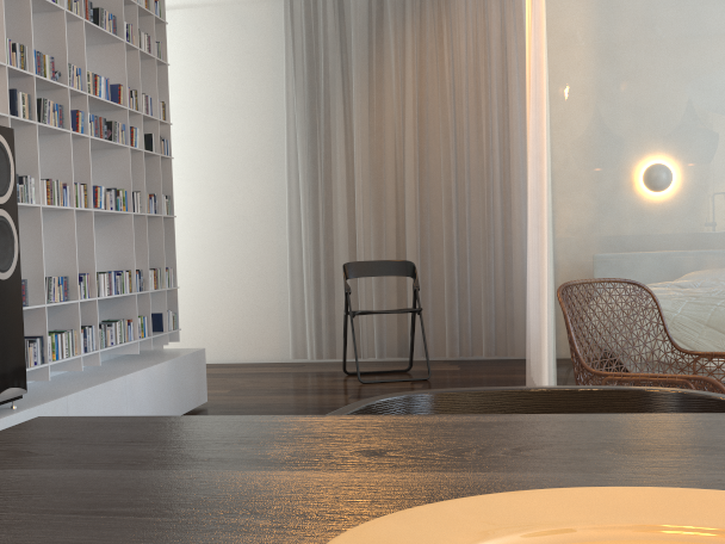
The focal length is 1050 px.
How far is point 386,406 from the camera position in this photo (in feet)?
4.27

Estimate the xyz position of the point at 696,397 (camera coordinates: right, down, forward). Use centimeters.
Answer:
(39, 15, 127)

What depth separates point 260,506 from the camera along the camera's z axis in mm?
720

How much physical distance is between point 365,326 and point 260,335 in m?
0.94

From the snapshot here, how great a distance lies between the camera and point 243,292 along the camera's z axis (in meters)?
8.13

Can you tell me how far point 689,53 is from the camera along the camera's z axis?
14.7 feet

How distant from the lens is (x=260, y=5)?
8058mm

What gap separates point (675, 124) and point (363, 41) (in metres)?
3.56

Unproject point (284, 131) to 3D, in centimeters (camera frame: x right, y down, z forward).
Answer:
(-60, -107, 806)

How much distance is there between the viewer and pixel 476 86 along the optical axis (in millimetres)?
7559

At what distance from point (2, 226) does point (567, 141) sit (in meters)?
2.35

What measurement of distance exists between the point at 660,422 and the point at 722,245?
3.68 m

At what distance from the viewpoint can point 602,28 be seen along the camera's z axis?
14.8 feet

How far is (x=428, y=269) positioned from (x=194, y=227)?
1.90 m

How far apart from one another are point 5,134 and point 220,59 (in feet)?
15.2

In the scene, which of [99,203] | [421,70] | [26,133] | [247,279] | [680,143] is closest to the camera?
[26,133]

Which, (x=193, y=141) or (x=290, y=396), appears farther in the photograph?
(x=193, y=141)

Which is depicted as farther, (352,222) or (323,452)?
(352,222)

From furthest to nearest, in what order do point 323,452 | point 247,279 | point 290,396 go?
point 247,279
point 290,396
point 323,452

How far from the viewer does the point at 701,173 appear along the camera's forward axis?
14.7 ft

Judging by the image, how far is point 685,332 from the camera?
451cm

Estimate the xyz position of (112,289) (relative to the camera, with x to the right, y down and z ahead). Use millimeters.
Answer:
(-1183, 81, 4925)
